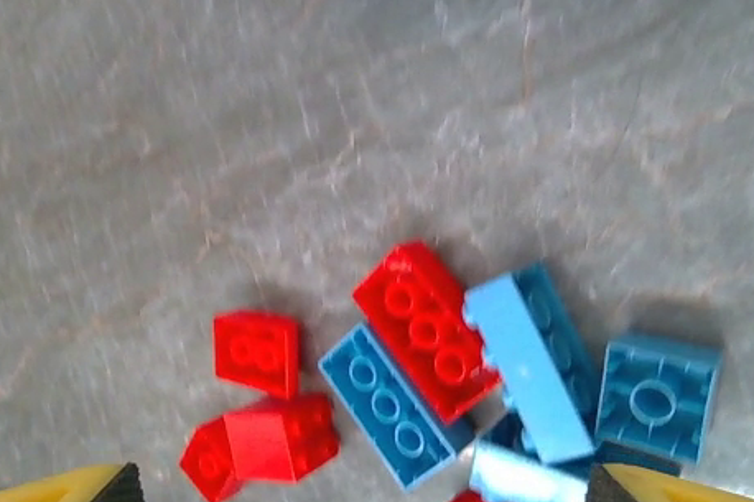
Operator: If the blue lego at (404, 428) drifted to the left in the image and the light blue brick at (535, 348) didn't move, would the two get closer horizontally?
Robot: No.
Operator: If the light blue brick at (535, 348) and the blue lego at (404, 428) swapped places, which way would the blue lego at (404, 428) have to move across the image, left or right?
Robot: Right.
